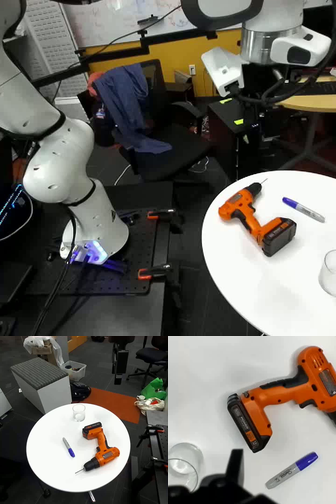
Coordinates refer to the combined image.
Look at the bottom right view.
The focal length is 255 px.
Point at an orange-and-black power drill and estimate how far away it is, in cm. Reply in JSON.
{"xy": [289, 391], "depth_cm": 48.6}
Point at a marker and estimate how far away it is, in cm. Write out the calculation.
Location: (291, 471)
Endpoints: (267, 487), (316, 454)
Size in the image = √((316 - 267)² + (487 - 454)²) = 59 px
Actual size ≈ 13.5 cm
Distance from the camera = focal length × actual size / size in the image = 255 × 13.5 / 59 = 58.3 cm
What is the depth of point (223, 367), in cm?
50.4
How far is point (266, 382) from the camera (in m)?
0.52
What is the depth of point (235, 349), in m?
0.50
